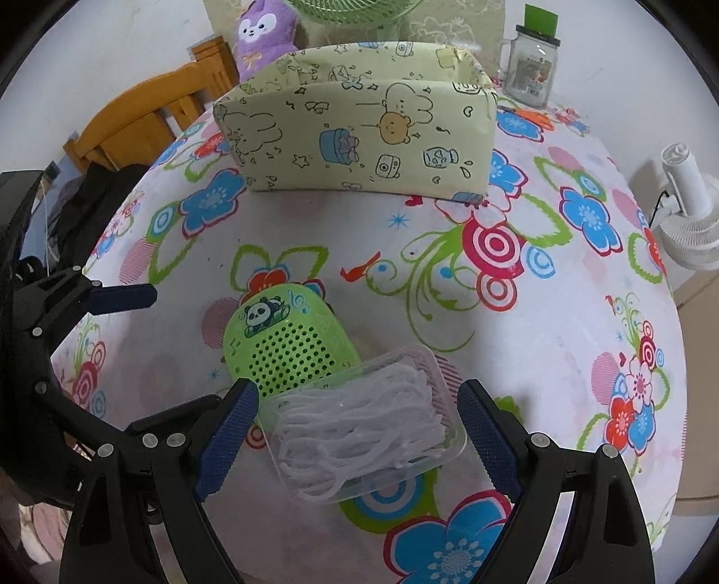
**Question:** i need the depth for pixel [233, 310]
[millimeters] No need to be exact.
**Answer:** 178

**Question:** What distance separates pixel [141, 319] from the camera? [millimeters] No need to be exact.
**Answer:** 186

**Question:** Compare the depth of pixel [264, 312] and pixel [431, 382]. Which is farther?
**Answer:** pixel [264, 312]

**Question:** From the camera, how far is pixel [195, 282]? [millimeters] No need to be exact.
**Answer:** 194

**Question:** Distance, pixel [141, 319] to pixel [264, 312]? [millimeters] No need to be exact.
**Answer:** 131

**Question:** depth of pixel [293, 356]
[millimeters] No need to be exact.
**Answer:** 152

